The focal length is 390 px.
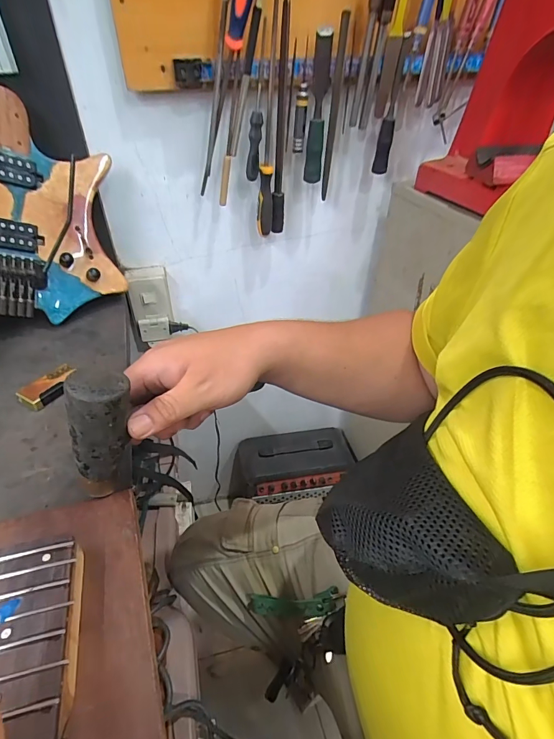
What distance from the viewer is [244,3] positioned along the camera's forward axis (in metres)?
0.513

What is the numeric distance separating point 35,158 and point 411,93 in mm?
566

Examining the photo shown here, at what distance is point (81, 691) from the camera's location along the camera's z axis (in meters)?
0.195

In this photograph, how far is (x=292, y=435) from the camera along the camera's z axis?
3.504 feet

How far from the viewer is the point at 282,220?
2.356ft

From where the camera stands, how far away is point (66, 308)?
1.807ft

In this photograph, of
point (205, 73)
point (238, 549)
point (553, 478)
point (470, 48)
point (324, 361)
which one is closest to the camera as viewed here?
point (553, 478)

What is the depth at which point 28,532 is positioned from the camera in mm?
272

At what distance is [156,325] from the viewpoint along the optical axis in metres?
0.757

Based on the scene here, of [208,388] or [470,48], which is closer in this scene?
[208,388]

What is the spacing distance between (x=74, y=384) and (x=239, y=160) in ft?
1.760

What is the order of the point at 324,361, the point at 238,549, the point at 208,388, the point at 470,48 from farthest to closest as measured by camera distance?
1. the point at 470,48
2. the point at 238,549
3. the point at 324,361
4. the point at 208,388

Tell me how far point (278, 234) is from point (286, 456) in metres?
0.544

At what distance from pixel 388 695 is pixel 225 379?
0.268 m

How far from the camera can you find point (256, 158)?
2.122 ft

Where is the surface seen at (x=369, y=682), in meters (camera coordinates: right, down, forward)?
(0.074, 0.254, 0.293)

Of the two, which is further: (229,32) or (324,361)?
(229,32)

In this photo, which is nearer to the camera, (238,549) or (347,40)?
(238,549)

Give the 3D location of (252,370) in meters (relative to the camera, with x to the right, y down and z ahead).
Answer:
(-0.021, 0.003, 0.314)

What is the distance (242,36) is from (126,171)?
0.827ft

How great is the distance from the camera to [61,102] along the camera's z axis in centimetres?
57.6

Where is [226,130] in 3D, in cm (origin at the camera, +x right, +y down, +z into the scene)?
(-8.0, -35.8, 62.1)

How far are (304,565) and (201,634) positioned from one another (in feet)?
1.978
